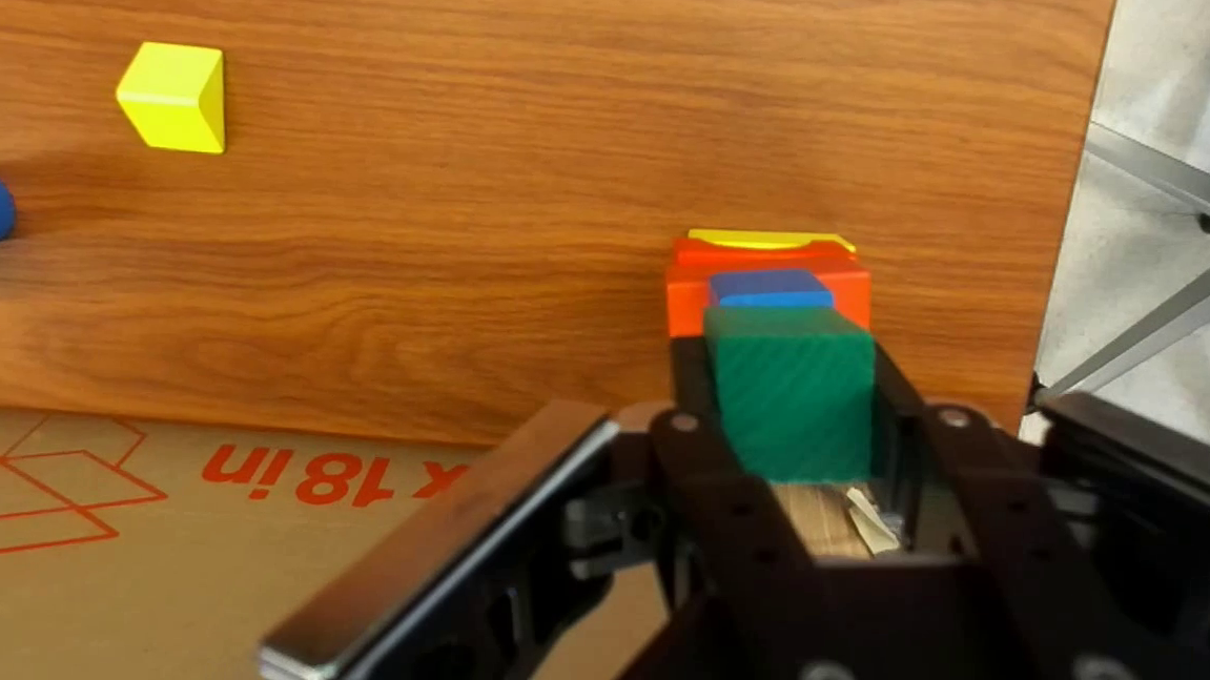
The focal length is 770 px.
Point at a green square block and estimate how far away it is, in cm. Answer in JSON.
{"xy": [791, 352], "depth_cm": 15.5}
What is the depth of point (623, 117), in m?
0.31
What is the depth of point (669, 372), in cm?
34.0
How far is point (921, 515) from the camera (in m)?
0.12
